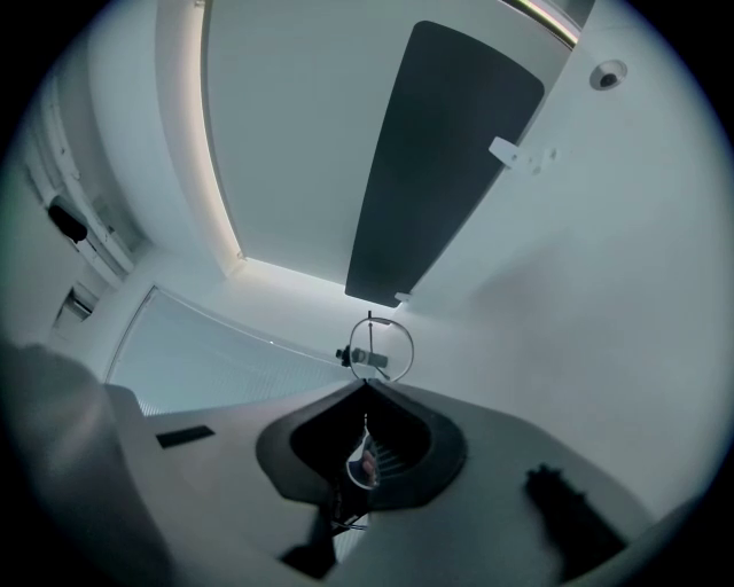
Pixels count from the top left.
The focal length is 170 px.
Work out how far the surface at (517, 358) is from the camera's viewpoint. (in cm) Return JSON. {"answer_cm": 17.8}
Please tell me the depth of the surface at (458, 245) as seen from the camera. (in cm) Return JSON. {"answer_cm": 40.1}
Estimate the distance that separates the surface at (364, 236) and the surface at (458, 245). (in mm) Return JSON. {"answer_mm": 248}
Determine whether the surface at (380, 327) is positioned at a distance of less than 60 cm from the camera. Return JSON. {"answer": false}
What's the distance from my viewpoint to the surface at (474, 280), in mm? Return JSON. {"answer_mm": 317}
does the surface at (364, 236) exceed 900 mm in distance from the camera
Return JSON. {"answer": false}
